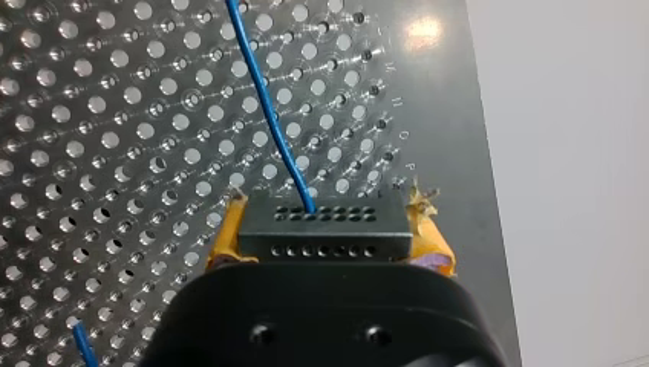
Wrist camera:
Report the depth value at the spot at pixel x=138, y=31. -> 9.5 in
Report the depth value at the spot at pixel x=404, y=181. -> 10.9 in
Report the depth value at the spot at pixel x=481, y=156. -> 11.0 in
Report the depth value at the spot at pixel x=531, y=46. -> 10.8 in
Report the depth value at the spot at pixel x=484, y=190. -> 11.2 in
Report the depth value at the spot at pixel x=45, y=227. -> 10.3 in
